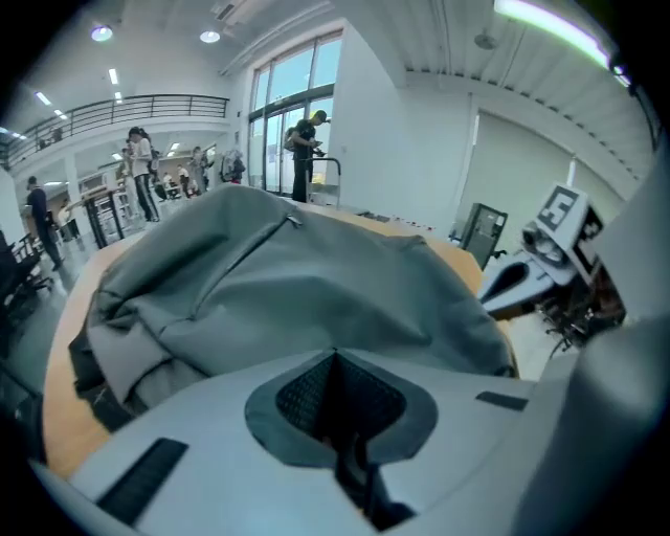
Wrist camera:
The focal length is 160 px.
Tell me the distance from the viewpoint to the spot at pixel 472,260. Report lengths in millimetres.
~502 mm
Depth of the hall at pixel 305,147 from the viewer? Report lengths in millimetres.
~1981 mm
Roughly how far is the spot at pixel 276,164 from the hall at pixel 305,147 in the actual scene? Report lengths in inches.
~94.9 in
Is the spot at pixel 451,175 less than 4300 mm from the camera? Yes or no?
Yes
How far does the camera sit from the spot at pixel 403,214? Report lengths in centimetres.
~244.7 cm
